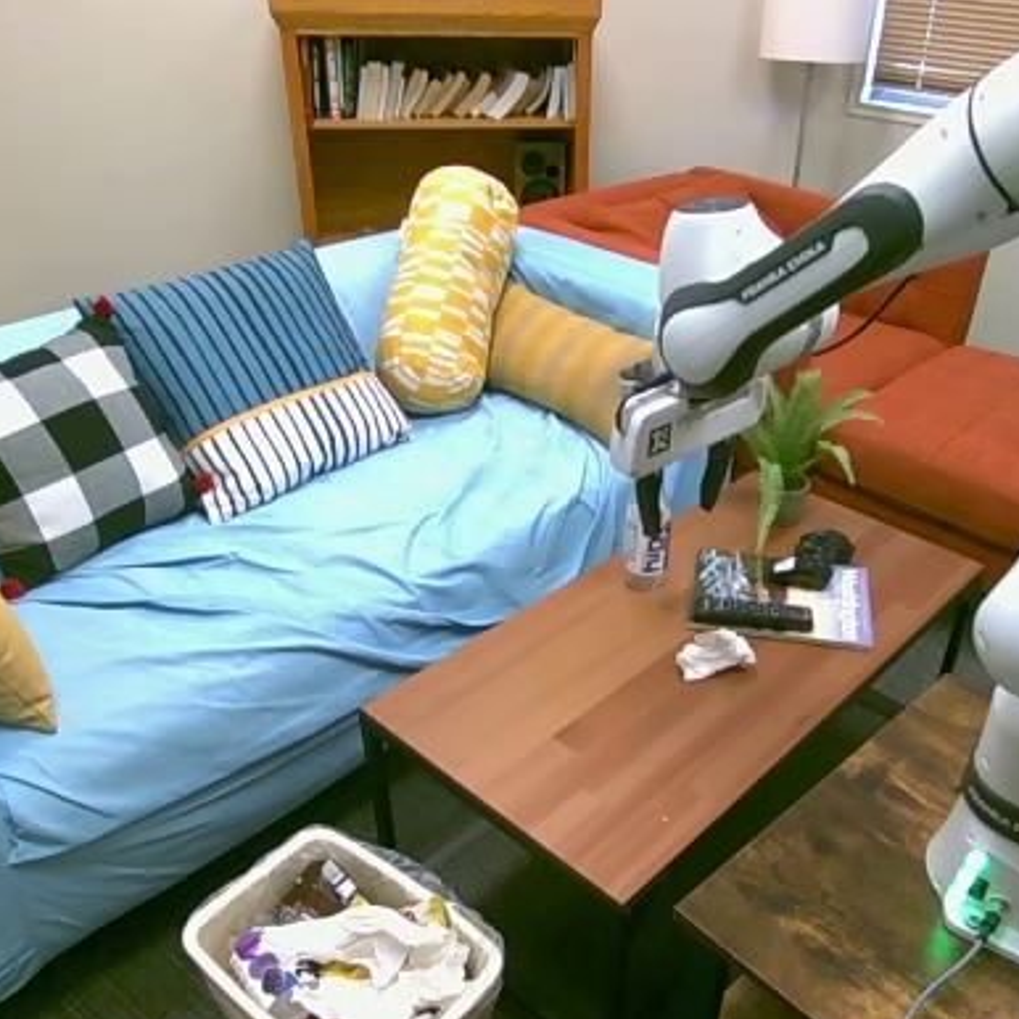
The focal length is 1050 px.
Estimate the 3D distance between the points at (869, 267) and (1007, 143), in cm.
11.7
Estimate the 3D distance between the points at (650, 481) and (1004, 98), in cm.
49.9
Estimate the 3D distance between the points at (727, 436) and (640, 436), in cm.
15.1
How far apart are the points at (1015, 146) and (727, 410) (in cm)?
44.4
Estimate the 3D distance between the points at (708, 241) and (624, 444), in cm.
20.8
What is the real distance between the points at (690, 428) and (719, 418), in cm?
4.4
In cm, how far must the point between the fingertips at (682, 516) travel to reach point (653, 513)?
5.9
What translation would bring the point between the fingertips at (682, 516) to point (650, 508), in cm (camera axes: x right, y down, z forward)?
-3.9, -0.5, -4.9
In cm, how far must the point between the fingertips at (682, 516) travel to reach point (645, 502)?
6.5
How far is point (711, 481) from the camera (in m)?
1.175
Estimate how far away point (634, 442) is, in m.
1.032
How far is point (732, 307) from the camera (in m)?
0.849
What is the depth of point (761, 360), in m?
0.891
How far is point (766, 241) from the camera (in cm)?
93.6
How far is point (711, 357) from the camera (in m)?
0.876
